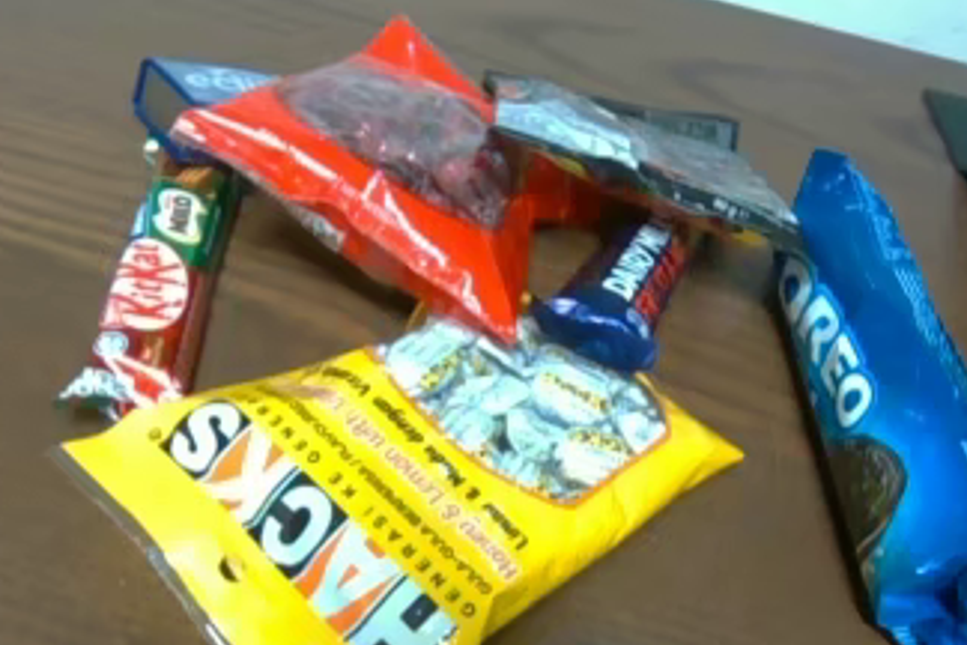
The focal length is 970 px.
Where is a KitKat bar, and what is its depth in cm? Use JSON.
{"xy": [150, 338], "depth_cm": 27.6}
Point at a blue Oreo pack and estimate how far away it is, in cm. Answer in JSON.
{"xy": [953, 559], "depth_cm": 24.6}
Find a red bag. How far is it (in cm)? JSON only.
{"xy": [362, 138], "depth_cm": 28.9}
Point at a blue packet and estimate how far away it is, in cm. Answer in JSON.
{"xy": [177, 85], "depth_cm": 31.6}
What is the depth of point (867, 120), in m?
0.474
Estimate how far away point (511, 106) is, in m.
0.326
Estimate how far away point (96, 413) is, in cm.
28.0
